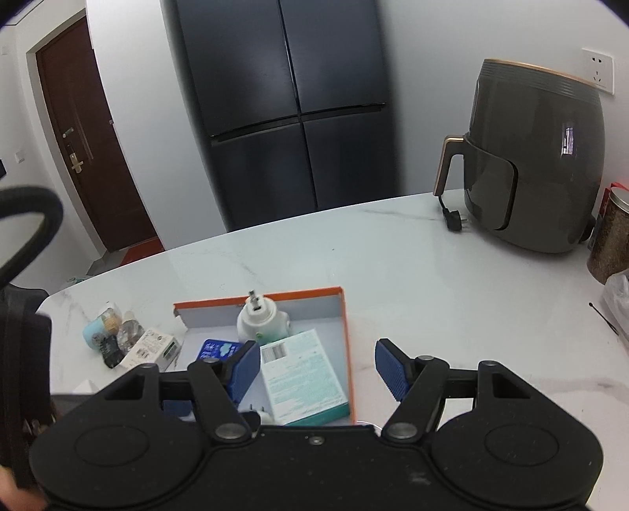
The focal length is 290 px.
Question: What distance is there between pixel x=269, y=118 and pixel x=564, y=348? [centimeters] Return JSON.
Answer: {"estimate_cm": 123.6}

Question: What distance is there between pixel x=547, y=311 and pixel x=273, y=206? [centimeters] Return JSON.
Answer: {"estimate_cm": 122.5}

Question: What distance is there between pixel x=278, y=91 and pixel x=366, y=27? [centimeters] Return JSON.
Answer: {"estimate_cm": 48.9}

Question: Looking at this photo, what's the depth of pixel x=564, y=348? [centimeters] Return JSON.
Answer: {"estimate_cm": 26.0}

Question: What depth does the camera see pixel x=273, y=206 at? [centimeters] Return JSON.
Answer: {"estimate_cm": 135.0}

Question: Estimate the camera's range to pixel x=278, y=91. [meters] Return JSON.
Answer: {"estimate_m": 1.032}

